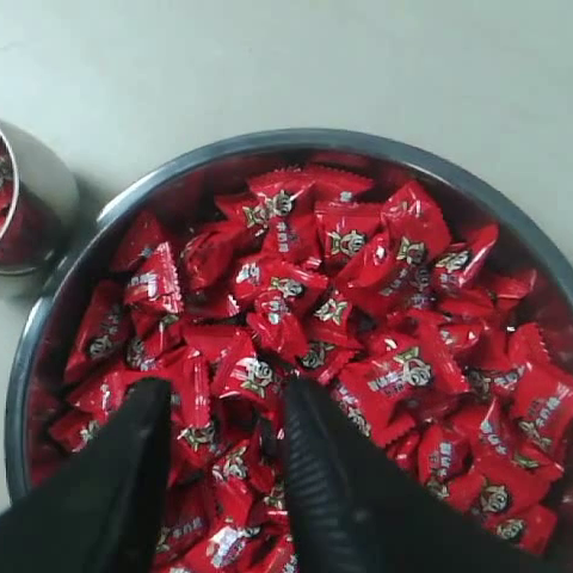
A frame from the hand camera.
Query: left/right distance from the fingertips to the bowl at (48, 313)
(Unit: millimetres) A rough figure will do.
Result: Left 71 millimetres
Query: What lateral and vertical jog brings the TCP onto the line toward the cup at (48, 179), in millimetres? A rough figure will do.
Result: Left 69 millimetres, then up 22 millimetres
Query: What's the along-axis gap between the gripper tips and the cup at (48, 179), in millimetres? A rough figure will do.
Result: Around 125 millimetres
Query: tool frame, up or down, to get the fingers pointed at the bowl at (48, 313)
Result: Down
